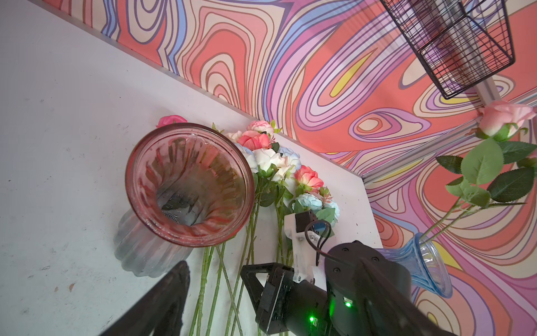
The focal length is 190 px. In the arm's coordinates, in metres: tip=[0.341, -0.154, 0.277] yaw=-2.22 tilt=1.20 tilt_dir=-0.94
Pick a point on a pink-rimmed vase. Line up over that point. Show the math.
Pink-rimmed vase: at (139, 250)
Going straight down, the gripper lands at: (155, 301)
Gap right in the picture ≈ -0.046 m
Gap up in the picture ≈ 0.039 m
Picture right, in the arm's axes = (cos(yaw), sin(yaw)) = (cos(-2.22), sin(-2.22)) = (-0.605, -0.797)
Picture up, in the arm's axes = (-sin(yaw), cos(yaw)) = (0.797, -0.605)
Move = gap right * picture right + gap up * picture up = -0.046 * (-0.605, -0.797) + 0.039 * (0.797, -0.605) = (0.059, 0.013) m
Goal = tip + move = (0.341, -0.154) + (0.059, 0.013) = (0.400, -0.141) m
Distance to move = sqrt(0.059^2 + 0.013^2) = 0.060 m
Lined up before moving (within 0.02 m)? 0.060 >= 0.02, so no
